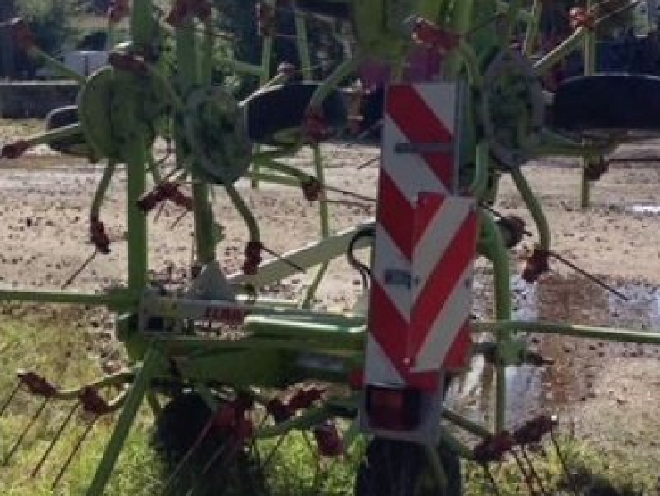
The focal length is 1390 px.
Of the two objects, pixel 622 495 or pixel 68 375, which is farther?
pixel 68 375

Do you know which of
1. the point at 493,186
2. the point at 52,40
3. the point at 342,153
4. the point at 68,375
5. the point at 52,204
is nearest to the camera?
the point at 493,186

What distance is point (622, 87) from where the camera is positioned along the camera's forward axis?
13.5ft

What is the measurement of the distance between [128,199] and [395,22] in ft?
3.43

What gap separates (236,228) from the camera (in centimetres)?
1083

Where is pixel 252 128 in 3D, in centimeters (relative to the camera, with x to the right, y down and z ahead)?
(-26, -40, 463)

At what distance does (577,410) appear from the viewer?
5.94 meters

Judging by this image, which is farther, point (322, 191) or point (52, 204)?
point (52, 204)

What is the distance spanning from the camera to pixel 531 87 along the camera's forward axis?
4.21 m

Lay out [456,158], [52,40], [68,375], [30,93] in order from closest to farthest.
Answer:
[456,158] < [68,375] < [30,93] < [52,40]

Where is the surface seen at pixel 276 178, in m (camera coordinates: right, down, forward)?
(-0.20, -0.26, 5.17)

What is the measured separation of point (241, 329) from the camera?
437 centimetres

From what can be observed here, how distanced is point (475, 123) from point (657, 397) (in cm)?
246

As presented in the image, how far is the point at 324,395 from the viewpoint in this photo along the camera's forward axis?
4.75 meters

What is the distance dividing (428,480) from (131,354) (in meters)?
1.16

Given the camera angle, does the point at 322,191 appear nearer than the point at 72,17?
Yes

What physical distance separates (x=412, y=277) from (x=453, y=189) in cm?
26

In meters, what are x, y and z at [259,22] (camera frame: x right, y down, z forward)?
(-0.24, -0.76, 4.62)

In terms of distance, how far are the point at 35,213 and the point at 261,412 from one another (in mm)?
6955

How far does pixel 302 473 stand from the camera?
15.5 feet

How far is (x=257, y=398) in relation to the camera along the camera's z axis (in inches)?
183

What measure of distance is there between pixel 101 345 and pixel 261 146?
2414 mm

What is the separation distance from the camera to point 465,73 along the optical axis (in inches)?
163
